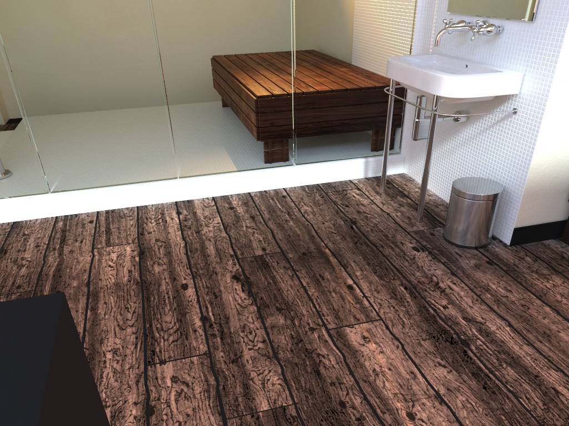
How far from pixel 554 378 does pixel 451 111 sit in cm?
148

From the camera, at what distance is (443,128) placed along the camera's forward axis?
2646 mm

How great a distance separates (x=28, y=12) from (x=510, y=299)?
240 centimetres

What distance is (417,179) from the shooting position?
300 cm

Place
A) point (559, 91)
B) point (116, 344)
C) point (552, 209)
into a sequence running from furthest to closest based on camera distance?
point (552, 209), point (559, 91), point (116, 344)

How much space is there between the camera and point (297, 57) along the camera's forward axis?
2.62 metres

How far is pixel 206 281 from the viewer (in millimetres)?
2073

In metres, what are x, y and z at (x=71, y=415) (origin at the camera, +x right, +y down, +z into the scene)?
(-0.25, 0.21, 0.57)

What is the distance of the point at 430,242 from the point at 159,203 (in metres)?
1.49

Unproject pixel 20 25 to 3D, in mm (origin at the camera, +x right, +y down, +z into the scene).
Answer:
(-1189, -937, 2221)

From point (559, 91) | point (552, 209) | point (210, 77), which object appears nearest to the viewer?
point (559, 91)

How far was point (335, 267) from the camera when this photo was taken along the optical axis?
84.7 inches

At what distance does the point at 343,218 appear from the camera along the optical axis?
8.45 feet

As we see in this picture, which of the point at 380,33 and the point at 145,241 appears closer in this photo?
the point at 145,241

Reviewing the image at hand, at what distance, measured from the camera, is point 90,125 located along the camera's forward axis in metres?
2.51

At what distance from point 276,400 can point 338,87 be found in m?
1.86

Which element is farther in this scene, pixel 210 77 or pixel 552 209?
pixel 210 77

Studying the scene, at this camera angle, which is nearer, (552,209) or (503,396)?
(503,396)

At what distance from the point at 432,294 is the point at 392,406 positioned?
0.61 m

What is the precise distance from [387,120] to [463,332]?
1.24 m

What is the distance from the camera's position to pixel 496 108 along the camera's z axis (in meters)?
2.22

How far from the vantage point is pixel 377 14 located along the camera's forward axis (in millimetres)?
2632

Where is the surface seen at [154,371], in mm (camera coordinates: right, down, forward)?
(-428, 457, 1619)
